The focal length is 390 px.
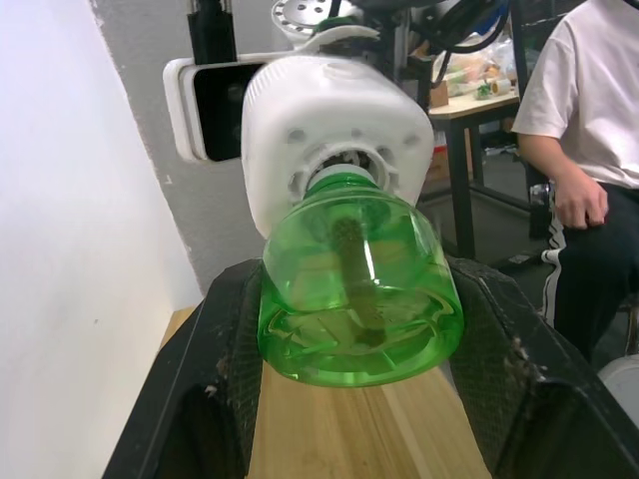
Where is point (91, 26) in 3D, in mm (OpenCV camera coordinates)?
(-289, -273, 509)

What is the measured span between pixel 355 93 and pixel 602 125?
3.554 ft

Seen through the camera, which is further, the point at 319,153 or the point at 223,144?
the point at 223,144

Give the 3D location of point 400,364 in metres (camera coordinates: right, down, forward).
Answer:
(0.018, 0.027, 0.083)

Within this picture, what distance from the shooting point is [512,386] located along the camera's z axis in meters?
0.061

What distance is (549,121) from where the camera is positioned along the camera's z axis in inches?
36.67

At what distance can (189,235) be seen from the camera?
25.54 inches

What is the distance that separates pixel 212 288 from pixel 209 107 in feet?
0.364

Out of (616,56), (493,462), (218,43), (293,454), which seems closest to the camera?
(493,462)

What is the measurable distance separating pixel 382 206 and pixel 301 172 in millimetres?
34

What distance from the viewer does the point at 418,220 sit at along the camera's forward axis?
0.088 metres

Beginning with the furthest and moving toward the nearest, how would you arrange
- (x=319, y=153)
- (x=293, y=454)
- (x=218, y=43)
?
1. (x=293, y=454)
2. (x=218, y=43)
3. (x=319, y=153)

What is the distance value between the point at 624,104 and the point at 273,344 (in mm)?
1162

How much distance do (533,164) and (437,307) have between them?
3.347 ft

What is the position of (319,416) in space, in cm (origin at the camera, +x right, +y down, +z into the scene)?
(0.3, 14.0, 30.9)

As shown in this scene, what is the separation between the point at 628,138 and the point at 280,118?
112.8 cm

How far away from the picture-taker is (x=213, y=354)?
0.061 m

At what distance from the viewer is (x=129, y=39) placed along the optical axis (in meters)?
0.518

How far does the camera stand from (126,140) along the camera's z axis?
1.769ft

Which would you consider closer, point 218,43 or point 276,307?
point 276,307

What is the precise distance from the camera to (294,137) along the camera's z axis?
107 mm

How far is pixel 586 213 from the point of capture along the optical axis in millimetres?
895

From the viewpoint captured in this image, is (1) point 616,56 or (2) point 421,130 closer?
(2) point 421,130
